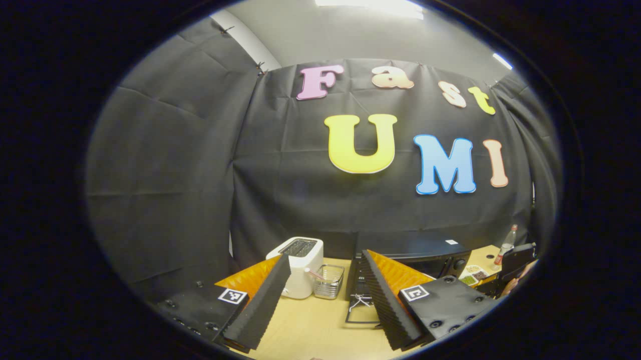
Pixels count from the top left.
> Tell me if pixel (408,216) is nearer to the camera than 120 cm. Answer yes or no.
yes
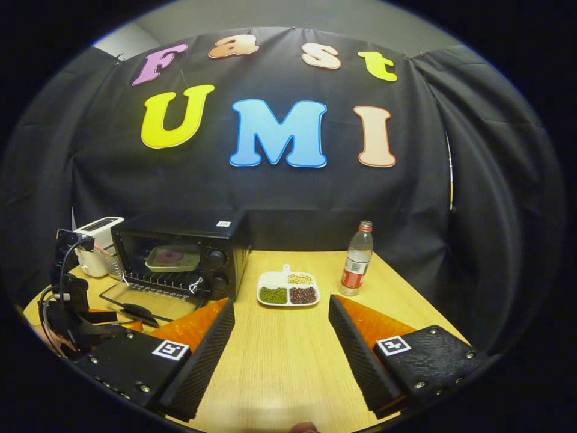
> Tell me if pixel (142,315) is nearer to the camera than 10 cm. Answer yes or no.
no
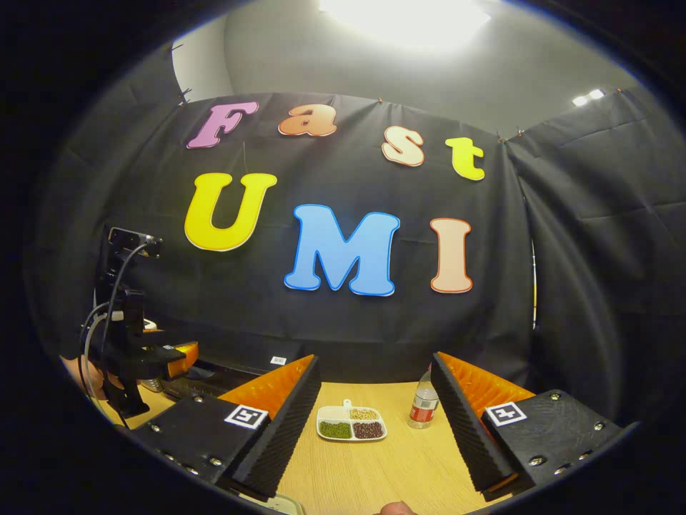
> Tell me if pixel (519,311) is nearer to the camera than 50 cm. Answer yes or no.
no
